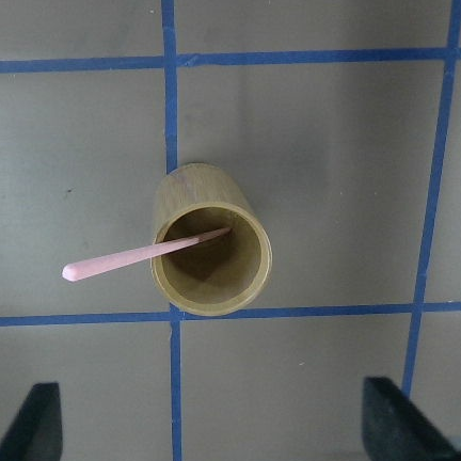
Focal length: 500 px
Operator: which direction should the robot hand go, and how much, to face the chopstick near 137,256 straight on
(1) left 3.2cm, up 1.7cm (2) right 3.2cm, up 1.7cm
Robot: 1
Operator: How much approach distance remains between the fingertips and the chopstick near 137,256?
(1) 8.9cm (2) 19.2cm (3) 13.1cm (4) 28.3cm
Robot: 3
